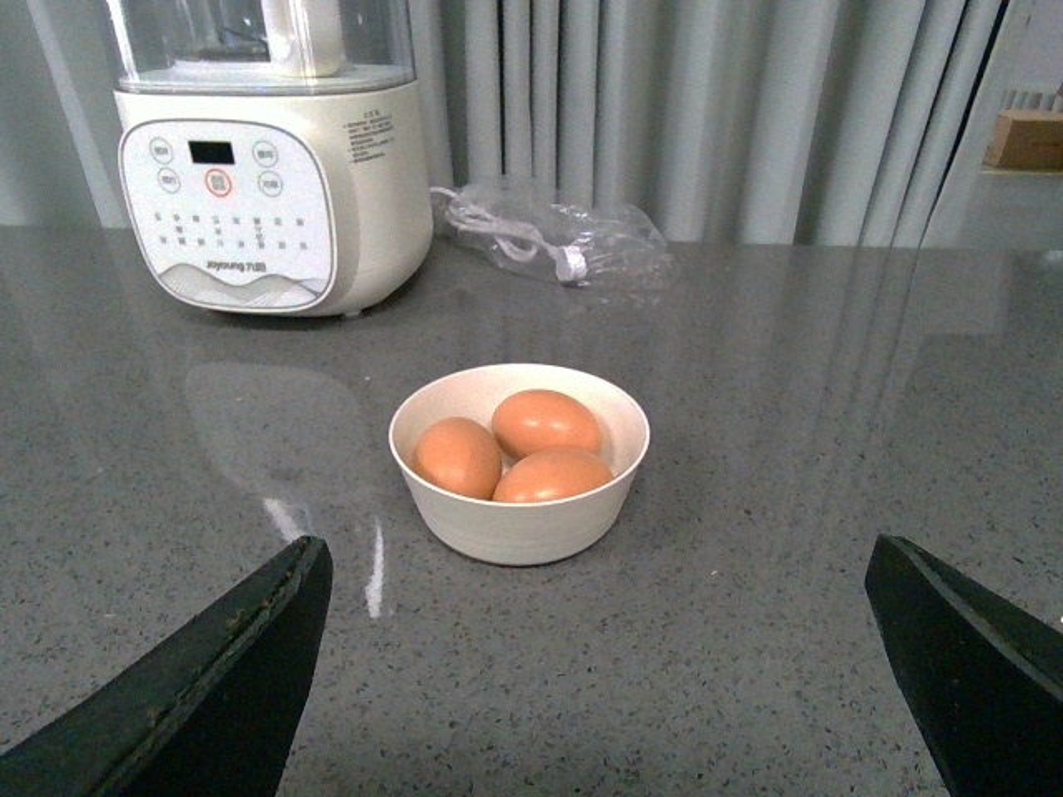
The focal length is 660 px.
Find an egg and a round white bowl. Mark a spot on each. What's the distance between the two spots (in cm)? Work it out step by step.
Egg: at (552, 474), depth ≈ 27.8 cm
Round white bowl: at (492, 532), depth ≈ 27.0 cm
Gap in the image plane ≈ 3.4 cm
Depth gap = 27.8 - 27.0 = 0.8 cm
Distance = √(gap in the image plane² + depth gap²) = √(3.4² + 0.8²) = 3.5 cm
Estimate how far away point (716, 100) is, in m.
0.65
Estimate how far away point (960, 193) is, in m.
0.68
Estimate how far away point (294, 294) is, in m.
0.47
